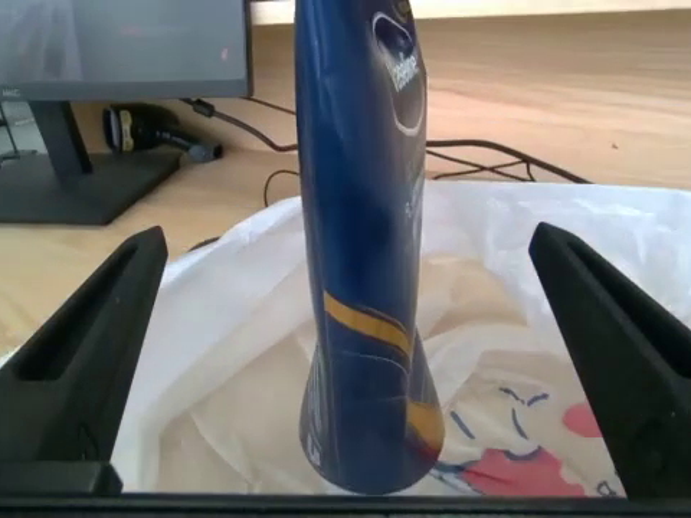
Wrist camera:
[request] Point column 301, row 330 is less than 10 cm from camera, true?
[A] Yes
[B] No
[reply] [B]
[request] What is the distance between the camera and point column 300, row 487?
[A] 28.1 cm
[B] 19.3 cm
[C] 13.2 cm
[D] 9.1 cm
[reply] [B]
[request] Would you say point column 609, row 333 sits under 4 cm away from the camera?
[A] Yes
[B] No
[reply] [B]
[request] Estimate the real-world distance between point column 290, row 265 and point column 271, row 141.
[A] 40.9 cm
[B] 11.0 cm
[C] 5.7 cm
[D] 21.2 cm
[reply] [A]
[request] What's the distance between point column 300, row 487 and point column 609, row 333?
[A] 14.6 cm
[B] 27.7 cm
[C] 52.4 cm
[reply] [A]
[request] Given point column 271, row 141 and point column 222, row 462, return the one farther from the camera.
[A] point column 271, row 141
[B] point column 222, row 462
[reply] [A]
